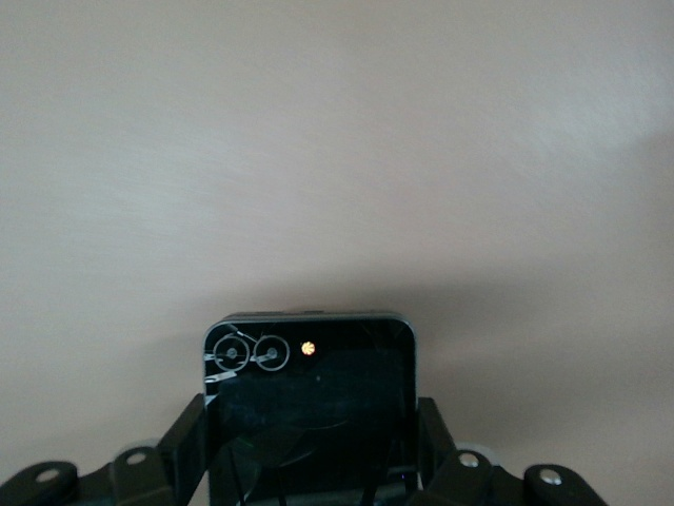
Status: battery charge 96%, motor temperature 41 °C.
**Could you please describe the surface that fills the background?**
It is a plain, pale beige-grey surface with a slight sheen and soft shadows.

**Camera-to-small black phone near (309, 405) range in millimetres? Return JSON.**
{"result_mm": 134}

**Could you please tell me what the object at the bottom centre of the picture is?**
A black phone

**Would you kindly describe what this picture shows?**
A black phone with its rear cameras visible sits between two black gripper fingers, in front of a plain, pale surface.

**Range to the surface at (291, 176) in millimetres? Return JSON.**
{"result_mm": 196}

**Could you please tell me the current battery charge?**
96%

